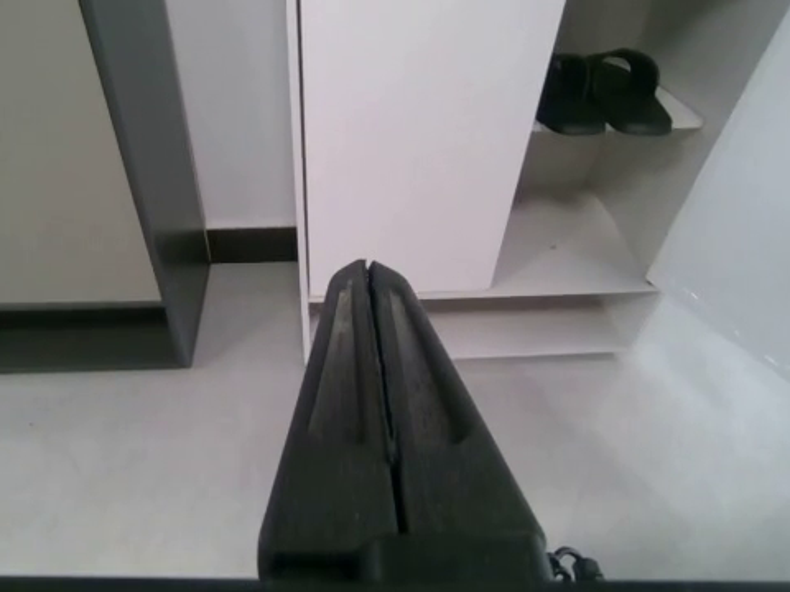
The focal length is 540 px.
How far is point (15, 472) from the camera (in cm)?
68.3
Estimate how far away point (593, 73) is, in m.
0.673
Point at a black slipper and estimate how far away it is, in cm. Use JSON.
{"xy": [624, 87], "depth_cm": 65.3}
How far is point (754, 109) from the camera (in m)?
0.551
